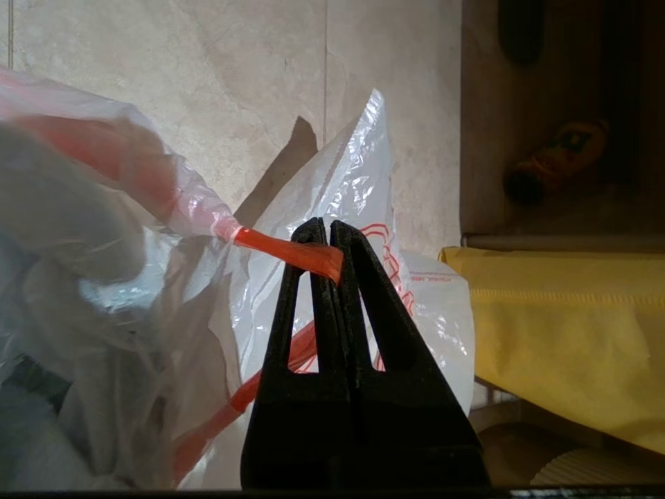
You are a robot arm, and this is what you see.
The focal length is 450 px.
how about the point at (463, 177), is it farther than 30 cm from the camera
Yes
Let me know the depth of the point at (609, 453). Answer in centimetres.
56 cm
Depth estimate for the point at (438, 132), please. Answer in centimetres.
57 cm
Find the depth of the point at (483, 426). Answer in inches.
26 in
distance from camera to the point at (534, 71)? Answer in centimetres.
67 cm
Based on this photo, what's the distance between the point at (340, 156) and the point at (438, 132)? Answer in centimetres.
28 cm
